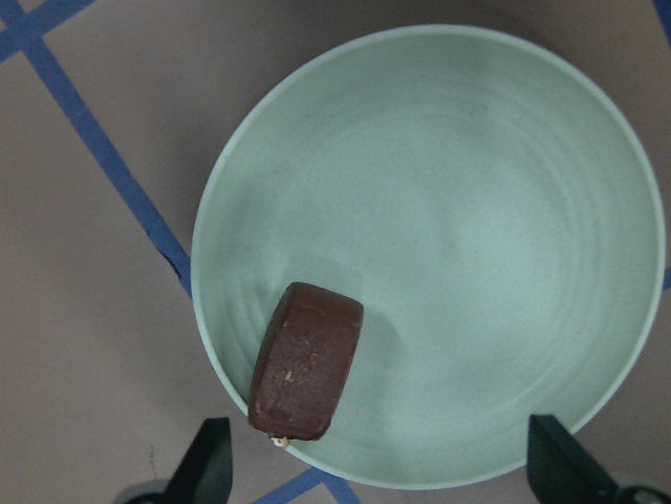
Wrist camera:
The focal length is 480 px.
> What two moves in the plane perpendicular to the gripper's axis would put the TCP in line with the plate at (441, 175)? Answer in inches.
right: 1.3; up: 3.4
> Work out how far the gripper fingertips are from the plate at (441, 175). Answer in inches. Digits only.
4.4
